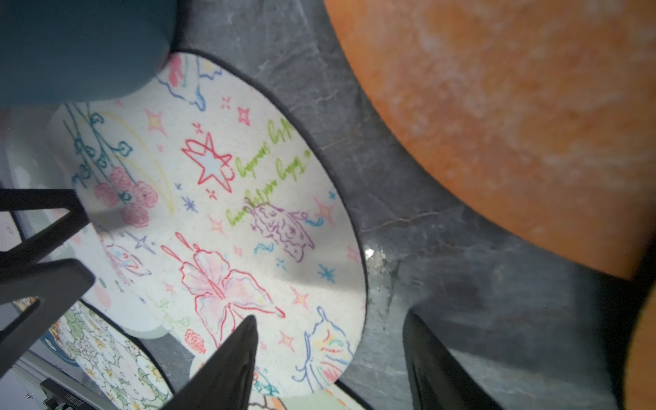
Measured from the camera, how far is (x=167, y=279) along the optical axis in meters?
0.148

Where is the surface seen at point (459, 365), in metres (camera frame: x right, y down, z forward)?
(0.041, 0.047, 0.071)

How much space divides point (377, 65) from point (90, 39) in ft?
0.277

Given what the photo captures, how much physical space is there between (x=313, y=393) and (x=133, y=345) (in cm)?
17.6

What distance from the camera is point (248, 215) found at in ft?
0.351

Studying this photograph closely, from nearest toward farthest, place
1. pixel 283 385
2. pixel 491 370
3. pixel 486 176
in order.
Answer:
1. pixel 486 176
2. pixel 491 370
3. pixel 283 385

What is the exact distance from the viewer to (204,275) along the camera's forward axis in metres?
0.133

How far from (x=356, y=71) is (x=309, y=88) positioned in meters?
0.020

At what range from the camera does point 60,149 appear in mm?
146

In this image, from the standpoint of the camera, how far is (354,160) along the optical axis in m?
0.081

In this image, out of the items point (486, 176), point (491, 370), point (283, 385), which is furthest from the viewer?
point (283, 385)

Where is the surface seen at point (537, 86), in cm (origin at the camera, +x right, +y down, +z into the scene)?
(5.0, -2.5, 5.4)

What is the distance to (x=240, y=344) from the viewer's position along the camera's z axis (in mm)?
83

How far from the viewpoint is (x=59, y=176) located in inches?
6.16

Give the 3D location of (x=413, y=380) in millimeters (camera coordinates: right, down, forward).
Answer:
(33, 63, 87)

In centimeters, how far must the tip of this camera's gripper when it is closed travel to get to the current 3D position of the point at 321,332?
2.1

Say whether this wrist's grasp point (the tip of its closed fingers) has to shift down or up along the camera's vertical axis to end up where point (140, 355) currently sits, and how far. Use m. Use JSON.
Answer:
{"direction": "down", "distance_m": 0.076}

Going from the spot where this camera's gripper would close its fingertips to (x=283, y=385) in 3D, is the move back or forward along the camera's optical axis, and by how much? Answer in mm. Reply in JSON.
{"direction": "forward", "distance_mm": 42}

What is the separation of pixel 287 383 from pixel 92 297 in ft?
0.642

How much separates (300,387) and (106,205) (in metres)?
0.160

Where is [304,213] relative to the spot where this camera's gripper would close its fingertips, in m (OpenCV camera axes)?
(-0.010, -0.046, 0.000)

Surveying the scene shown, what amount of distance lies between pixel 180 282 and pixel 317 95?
137mm

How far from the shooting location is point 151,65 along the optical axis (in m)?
0.085

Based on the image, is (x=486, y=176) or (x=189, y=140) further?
(x=189, y=140)

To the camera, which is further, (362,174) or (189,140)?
(189,140)

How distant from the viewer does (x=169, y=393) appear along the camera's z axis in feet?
0.674

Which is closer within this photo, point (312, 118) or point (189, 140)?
point (312, 118)
